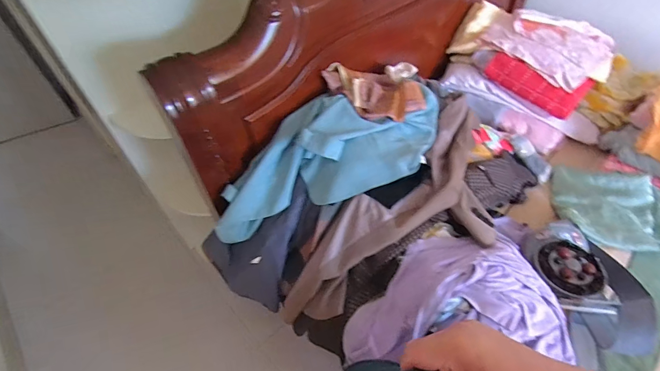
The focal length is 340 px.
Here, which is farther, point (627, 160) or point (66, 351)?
point (66, 351)

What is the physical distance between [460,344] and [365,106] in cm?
79.4

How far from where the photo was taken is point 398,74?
1.134 metres

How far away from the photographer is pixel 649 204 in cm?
101.1

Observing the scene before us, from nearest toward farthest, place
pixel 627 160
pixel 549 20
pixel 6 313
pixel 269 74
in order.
pixel 269 74
pixel 627 160
pixel 549 20
pixel 6 313

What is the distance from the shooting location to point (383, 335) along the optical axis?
854 mm

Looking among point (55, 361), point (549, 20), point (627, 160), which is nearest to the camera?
point (627, 160)

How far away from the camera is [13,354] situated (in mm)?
1272

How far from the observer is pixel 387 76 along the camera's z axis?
3.754ft

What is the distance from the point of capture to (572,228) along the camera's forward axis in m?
0.985

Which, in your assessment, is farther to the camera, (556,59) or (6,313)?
(6,313)

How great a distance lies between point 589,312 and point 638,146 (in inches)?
23.29

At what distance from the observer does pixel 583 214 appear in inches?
41.19

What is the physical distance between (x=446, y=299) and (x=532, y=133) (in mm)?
764

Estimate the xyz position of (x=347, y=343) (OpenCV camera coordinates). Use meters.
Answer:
(0.048, 0.422, 0.918)

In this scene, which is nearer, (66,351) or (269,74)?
(269,74)

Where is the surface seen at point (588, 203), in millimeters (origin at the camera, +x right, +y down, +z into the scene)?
(796, 57, 1060)

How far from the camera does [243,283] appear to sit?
1.034 m

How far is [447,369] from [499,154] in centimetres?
98.6

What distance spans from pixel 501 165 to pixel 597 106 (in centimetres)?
47.2

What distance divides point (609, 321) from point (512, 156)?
1.732 ft

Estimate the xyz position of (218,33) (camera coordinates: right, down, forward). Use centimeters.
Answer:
(-27.9, -37.9, 85.9)

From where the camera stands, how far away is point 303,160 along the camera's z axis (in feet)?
3.227
